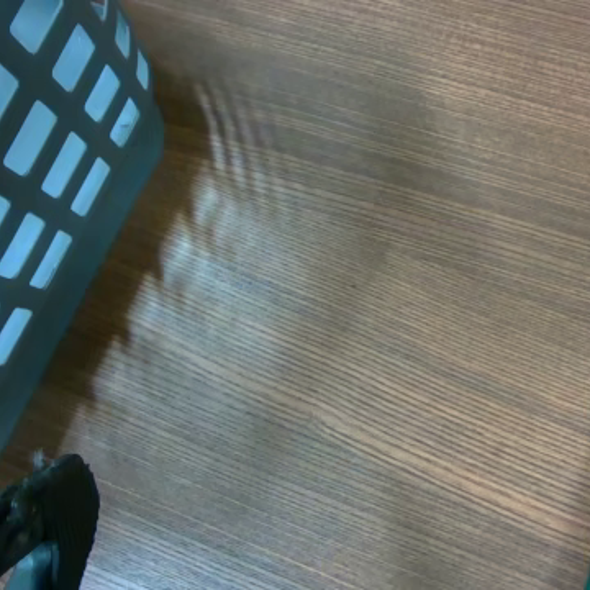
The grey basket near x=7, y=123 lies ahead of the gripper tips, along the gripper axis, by 12 centimetres.
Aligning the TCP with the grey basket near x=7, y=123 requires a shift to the left.
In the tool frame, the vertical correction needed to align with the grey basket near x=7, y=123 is 5 centimetres up.
